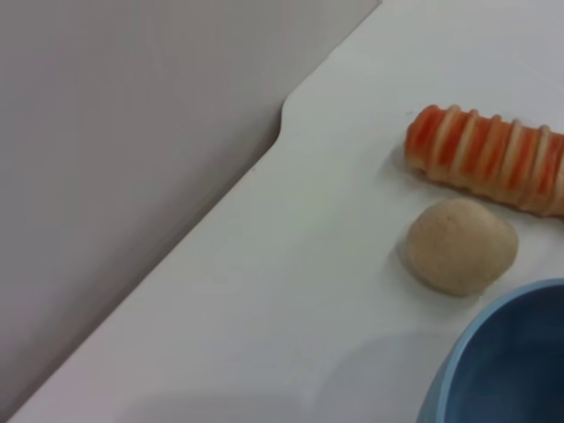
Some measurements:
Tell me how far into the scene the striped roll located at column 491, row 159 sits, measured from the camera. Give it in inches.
14.3
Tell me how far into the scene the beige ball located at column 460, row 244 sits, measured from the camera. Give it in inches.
12.3
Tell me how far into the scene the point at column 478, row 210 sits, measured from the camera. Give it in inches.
12.5
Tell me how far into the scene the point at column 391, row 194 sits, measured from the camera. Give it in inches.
15.6
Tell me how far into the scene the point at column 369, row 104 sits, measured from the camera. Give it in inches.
18.1
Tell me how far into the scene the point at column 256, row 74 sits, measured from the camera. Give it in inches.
16.5
